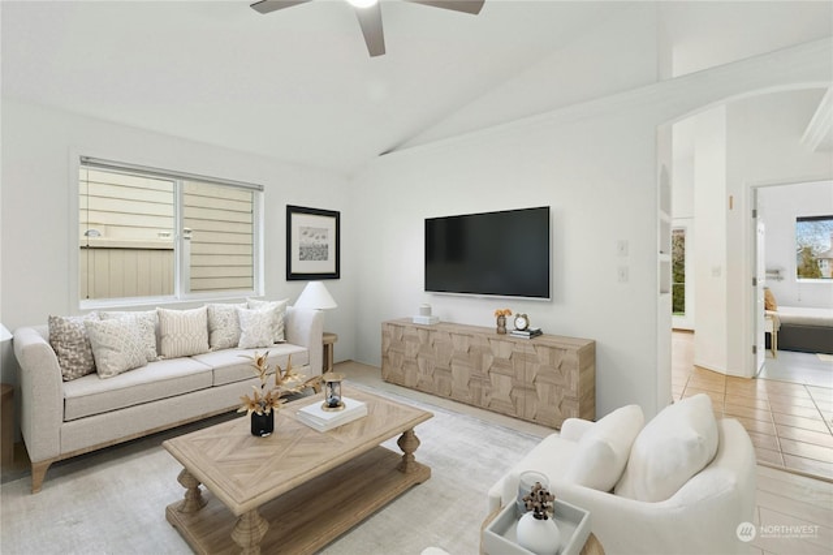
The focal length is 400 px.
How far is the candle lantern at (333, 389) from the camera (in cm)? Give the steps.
Edge pixels: (333, 372), (333, 411)
Actual size ≈ 23.2 cm
Apparent size = 411 − 372 = 39 px
Distance = focal length × actual size / apparent size = 400 × 23.2 / 39 = 237.9 cm
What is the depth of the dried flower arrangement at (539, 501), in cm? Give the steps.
Edge pixels: (539, 482), (539, 519)
Actual size ≈ 10.6 cm
Apparent size = 519 − 482 = 37 px
Distance = focal length × actual size / apparent size = 400 × 10.6 / 37 = 114.6 cm
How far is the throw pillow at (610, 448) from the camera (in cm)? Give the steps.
Edge pixels: (629, 405), (592, 489)
Actual size ≈ 31.7 cm
Apparent size = √((629 − 592)² + (489 − 405)²) = 92 px
Distance = focal length × actual size / apparent size = 400 × 31.7 / 92 = 137.8 cm
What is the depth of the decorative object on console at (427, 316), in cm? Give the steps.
Edge pixels: (412, 319), (439, 319)
Actual size ≈ 27.9 cm
Apparent size = 439 − 412 = 27 px
Distance = focal length × actual size / apparent size = 400 × 27.9 / 27 = 413.3 cm
